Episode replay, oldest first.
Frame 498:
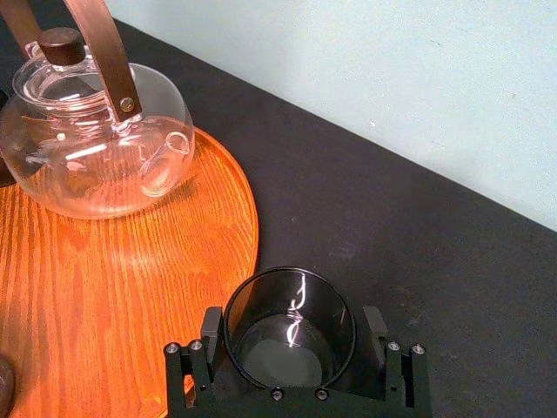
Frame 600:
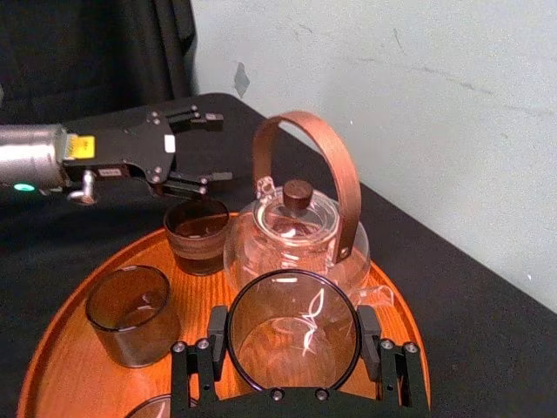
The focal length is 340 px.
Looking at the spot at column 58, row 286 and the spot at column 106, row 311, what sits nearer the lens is the spot at column 106, row 311.
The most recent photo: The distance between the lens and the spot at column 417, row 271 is 38 centimeters.
